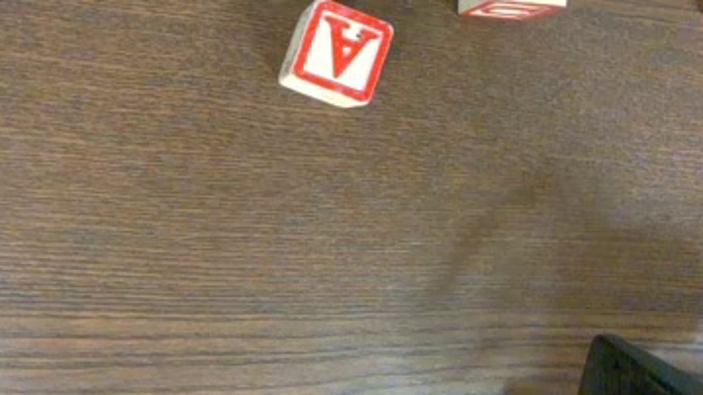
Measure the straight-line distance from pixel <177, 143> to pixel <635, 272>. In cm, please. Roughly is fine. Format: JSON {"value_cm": 20}
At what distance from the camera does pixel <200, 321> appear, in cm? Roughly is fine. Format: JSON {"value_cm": 25}
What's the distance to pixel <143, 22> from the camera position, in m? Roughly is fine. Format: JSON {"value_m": 0.23}
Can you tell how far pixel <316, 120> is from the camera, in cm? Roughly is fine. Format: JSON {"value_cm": 25}
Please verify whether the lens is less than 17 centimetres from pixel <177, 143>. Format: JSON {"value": false}
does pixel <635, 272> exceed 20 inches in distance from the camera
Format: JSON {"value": false}
